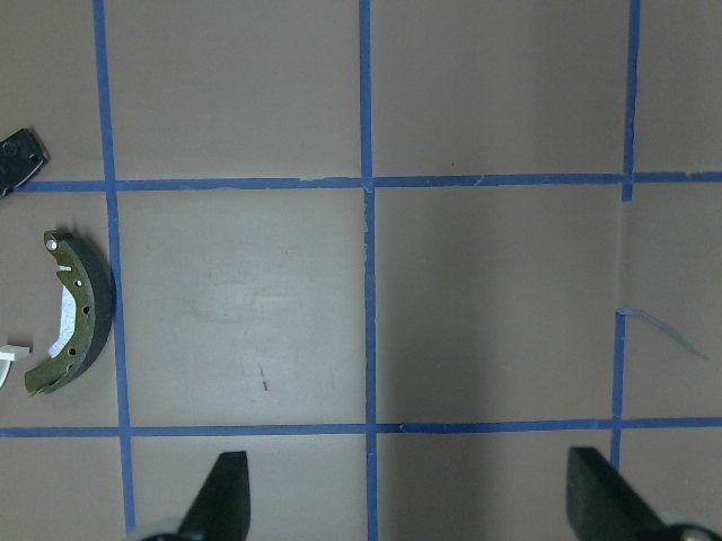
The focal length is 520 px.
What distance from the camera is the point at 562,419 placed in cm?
51.6

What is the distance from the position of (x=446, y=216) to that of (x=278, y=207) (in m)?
0.16

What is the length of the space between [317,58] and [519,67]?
0.18 metres

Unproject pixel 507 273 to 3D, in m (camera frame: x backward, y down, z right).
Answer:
(-0.499, 0.004, 0.135)

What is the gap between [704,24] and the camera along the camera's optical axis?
0.47 meters

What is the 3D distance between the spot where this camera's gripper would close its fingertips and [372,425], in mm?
368

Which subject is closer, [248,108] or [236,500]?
[236,500]

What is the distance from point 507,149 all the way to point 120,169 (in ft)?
1.18

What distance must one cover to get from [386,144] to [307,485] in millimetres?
343

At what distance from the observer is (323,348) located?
507 mm

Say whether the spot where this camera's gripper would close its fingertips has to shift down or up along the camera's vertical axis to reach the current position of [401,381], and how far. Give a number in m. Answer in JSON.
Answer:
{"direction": "down", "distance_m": 0.051}

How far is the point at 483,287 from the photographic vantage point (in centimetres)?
50.0

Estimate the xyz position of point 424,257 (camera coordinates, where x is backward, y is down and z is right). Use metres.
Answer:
(-0.497, -0.011, 0.056)

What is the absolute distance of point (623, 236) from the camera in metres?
0.49

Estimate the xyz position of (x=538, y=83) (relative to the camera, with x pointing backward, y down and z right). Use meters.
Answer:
(-0.479, -0.171, 0.159)

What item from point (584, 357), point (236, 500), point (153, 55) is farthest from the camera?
point (584, 357)

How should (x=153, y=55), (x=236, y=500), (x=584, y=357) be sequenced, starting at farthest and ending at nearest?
(x=584, y=357), (x=153, y=55), (x=236, y=500)

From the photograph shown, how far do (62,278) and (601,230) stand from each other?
0.50 m

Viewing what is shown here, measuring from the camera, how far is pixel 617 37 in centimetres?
47.4

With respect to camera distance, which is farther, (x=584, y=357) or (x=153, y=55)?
(x=584, y=357)

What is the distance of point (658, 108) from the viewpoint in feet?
1.58

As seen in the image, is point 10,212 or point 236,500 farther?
point 10,212

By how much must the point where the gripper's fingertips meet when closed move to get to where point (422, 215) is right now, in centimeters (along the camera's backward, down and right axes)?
(-33.1, -10.9, 4.1)

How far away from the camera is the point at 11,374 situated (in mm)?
507

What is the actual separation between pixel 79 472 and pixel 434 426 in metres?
0.36

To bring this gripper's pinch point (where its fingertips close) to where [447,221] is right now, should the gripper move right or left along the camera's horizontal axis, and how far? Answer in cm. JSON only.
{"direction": "right", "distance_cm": 6.5}

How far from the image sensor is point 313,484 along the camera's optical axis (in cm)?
52.2
